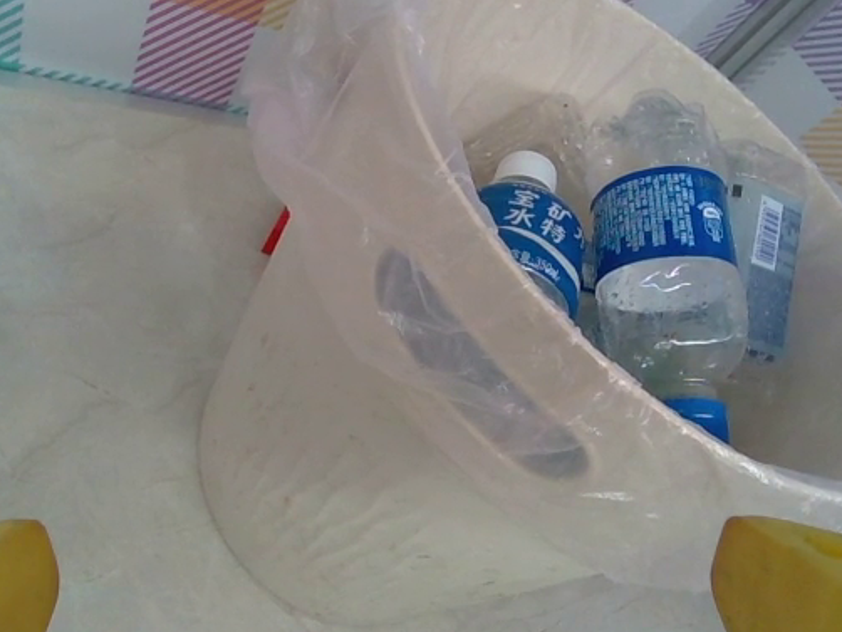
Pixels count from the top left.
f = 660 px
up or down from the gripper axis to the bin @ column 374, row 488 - Down.
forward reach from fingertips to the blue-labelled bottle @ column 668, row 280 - 165 millimetres.
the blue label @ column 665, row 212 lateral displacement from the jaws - Right: 114 millimetres.
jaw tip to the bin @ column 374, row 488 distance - 166 millimetres.
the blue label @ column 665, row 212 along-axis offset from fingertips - 182 millimetres.
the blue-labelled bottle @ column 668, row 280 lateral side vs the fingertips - Right.
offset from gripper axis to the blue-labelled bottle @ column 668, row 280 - Right: 112 millimetres, down: 30 millimetres.
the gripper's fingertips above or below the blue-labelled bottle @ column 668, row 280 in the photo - Below.
